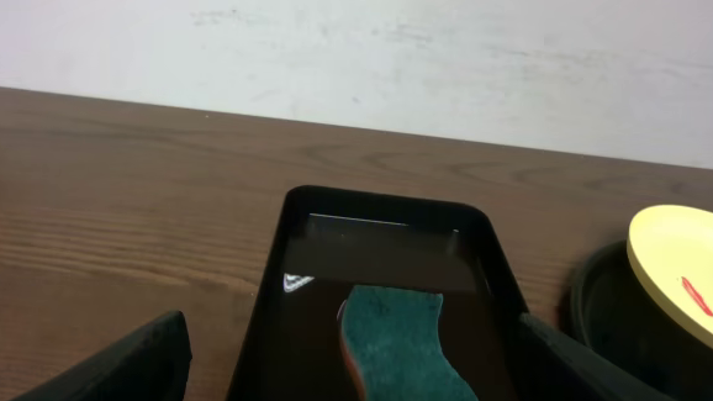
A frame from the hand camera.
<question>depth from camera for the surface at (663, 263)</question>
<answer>Somewhere near 38 cm.</answer>
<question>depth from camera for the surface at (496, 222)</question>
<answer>Somewhere near 44 cm.</answer>
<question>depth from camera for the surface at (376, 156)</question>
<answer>Somewhere near 54 cm.</answer>
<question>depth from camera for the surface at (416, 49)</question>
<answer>Somewhere near 55 cm.</answer>
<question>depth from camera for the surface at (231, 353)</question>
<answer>Somewhere near 27 cm.</answer>
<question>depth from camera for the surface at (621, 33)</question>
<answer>Somewhere near 55 cm.</answer>
